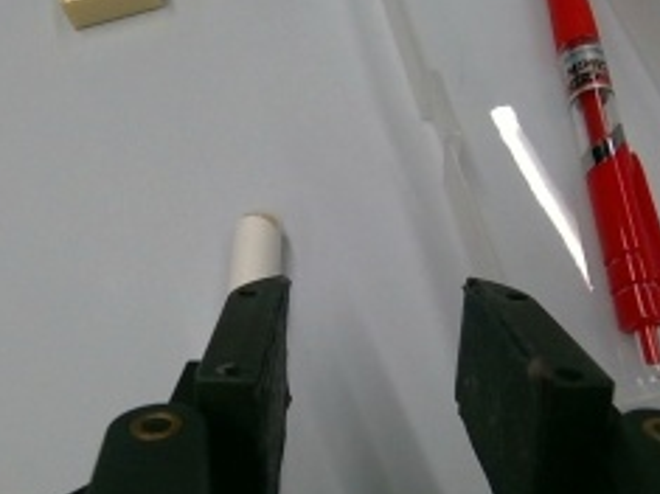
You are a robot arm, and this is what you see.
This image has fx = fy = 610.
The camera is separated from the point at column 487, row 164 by 17 cm.
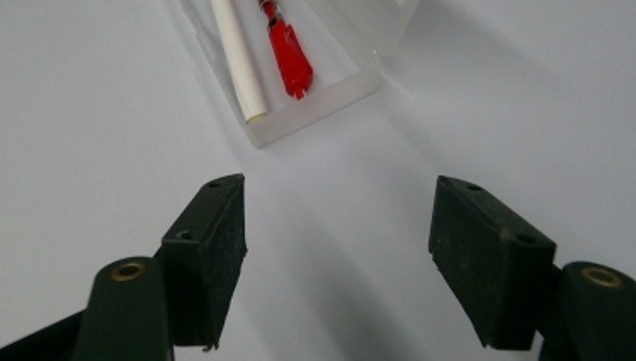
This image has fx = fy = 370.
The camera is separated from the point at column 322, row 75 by 19 cm.
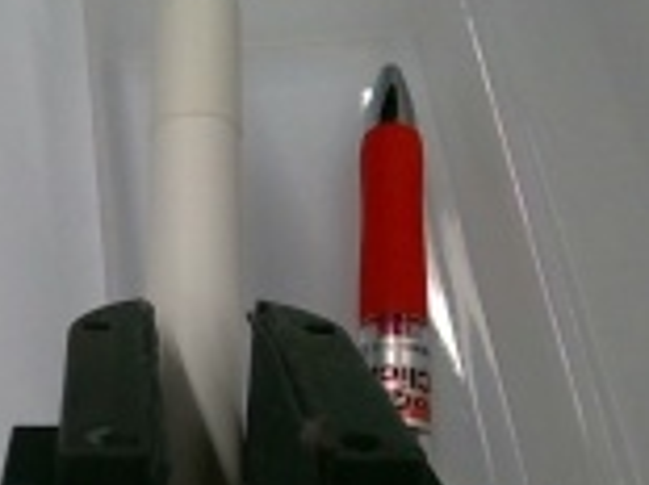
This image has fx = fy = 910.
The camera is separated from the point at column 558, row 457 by 17 cm.
